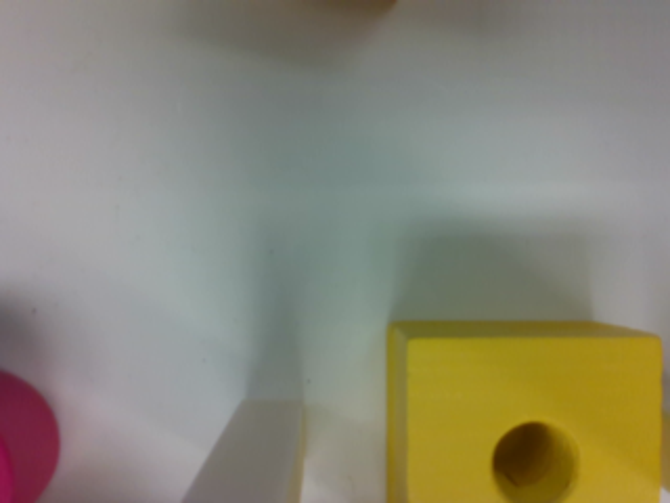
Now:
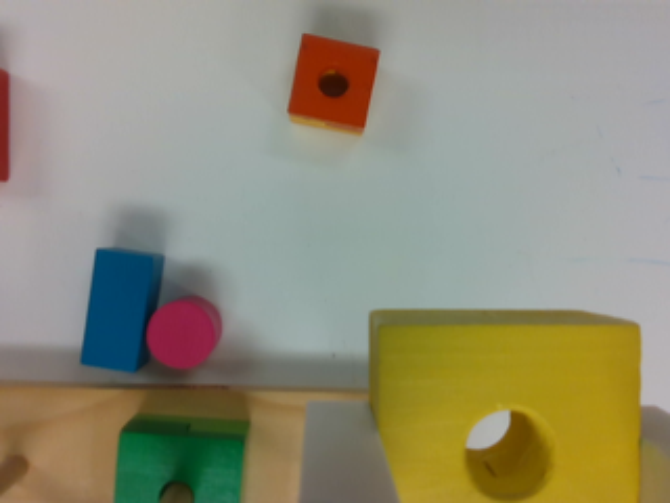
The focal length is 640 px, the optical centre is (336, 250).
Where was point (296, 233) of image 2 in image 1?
[242, 225]
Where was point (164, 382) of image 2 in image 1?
out of view
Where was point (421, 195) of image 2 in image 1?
[534, 142]
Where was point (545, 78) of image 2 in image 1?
out of view
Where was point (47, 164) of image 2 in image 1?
out of view
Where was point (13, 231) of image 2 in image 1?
out of view
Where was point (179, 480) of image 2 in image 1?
out of view
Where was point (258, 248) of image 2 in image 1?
[152, 259]
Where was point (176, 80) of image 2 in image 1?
out of view
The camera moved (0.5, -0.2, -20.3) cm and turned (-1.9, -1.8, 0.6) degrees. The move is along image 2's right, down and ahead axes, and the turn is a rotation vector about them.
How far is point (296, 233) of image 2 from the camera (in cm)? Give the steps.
Same point in image 1: (242, 225)
Lens distortion: small
With the camera's turn undone = (242, 225) rotated by (1.9, 1.8, -0.6) degrees = (262, 205)
Disparity in x = 262 − 296 = -34 px
Pixels from centre = 262 − 336 = -74 px
Depth = (focal length × move right − pixels from centre × move ahead) ÷ disparity = (640 × 0.5 − (-74) × (-20.3)) ÷ (-34) = (320 − 1502.2) ÷ (-34) = -1182.2 ÷ (-34) = 34.8 cm
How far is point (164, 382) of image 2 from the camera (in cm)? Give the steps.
Same point in image 1: out of view, so can't triangulate
Estimated depth ≈ 35.6 cm
